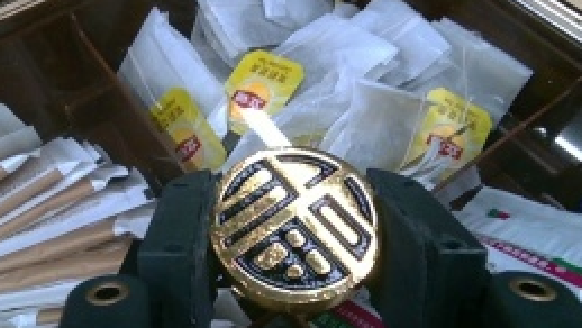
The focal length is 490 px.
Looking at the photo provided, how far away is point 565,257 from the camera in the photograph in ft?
0.492

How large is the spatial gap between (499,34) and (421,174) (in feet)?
0.231

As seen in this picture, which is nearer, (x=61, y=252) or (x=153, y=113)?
(x=61, y=252)

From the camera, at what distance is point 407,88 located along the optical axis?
17.7 cm

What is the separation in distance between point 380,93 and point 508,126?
0.196ft

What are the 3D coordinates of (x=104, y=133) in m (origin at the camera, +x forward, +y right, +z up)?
(0.171, -0.067, 0.011)

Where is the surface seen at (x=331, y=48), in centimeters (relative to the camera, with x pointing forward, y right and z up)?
(17.5, 1.4, 4.1)

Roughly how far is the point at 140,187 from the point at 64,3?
0.071 meters

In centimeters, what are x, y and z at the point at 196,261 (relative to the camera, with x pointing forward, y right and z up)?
(7.2, -1.4, -1.5)

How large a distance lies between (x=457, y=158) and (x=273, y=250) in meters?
0.088

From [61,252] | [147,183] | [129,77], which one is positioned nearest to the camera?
[61,252]

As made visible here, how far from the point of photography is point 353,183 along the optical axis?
0.095 metres

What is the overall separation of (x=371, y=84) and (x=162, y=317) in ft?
0.361

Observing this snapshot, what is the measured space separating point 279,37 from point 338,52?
28 millimetres

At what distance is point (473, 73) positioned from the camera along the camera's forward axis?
0.185 meters

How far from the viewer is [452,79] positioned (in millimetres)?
185

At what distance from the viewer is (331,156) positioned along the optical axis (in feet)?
0.323

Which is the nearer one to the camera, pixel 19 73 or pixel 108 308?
pixel 108 308

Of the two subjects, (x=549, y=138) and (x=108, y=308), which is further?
(x=549, y=138)

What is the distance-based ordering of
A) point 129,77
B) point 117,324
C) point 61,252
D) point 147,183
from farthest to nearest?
point 129,77
point 147,183
point 61,252
point 117,324

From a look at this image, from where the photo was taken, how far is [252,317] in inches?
4.84

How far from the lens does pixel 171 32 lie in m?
0.174

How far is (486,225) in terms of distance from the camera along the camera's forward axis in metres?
0.176
